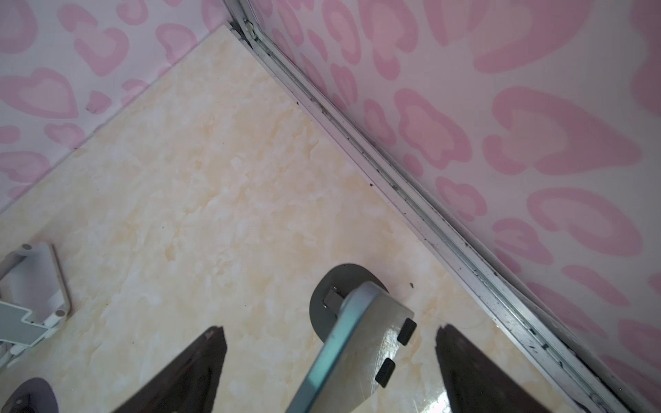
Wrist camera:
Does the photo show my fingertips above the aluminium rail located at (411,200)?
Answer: No.
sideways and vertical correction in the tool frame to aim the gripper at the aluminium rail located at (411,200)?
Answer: The in-plane displacement from the gripper axis to the aluminium rail located at (411,200) amounts to 0.113 m to the right and 0.041 m down.
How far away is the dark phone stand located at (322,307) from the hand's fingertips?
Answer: 0.158 m away.
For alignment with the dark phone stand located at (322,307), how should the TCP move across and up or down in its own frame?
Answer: Go 0.004 m to the left and 0.111 m down.
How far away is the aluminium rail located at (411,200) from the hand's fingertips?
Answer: 0.244 m away.
